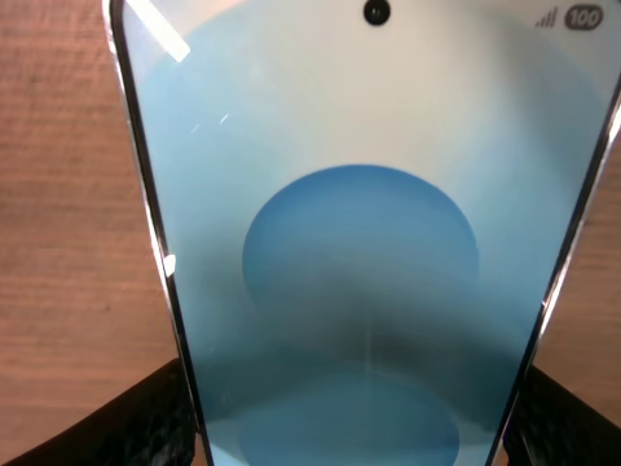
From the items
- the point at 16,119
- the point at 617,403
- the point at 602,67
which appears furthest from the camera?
the point at 617,403

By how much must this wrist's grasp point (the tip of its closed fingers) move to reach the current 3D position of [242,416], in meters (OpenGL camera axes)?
(-0.024, -0.007, -0.001)

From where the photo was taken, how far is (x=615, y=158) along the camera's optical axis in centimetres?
6.8

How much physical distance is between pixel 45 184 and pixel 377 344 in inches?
2.74

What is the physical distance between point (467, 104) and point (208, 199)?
0.144 feet

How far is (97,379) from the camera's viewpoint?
0.108 meters

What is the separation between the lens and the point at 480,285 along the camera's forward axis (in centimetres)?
7.4

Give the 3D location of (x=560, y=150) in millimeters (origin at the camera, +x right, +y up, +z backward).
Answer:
(39, 13, -61)

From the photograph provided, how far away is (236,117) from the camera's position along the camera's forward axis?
6.5cm

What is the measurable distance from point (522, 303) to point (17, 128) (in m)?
0.095

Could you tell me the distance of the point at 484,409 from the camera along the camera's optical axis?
0.087 metres

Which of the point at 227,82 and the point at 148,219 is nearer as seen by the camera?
the point at 227,82

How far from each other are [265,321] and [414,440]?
45 mm

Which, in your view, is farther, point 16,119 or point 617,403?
point 617,403

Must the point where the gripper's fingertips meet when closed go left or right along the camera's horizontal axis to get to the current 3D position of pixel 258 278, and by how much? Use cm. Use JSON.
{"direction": "left", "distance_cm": 1.8}

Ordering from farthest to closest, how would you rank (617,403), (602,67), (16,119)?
(617,403) → (16,119) → (602,67)

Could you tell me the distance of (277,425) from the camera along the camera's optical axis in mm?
96

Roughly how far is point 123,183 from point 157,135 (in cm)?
1.7

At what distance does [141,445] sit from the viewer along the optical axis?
0.247ft

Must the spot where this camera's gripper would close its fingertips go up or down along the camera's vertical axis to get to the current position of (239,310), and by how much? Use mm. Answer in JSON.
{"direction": "up", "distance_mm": 19}

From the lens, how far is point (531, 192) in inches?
2.55

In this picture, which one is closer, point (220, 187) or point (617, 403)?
point (220, 187)

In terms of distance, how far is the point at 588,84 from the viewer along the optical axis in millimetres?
57

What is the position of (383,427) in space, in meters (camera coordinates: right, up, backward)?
(0.017, -0.044, -0.094)

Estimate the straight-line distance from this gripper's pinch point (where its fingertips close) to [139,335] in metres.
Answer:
0.049

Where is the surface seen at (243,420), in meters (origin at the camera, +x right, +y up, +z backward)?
(-0.015, -0.042, -0.096)

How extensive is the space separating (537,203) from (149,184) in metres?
0.064
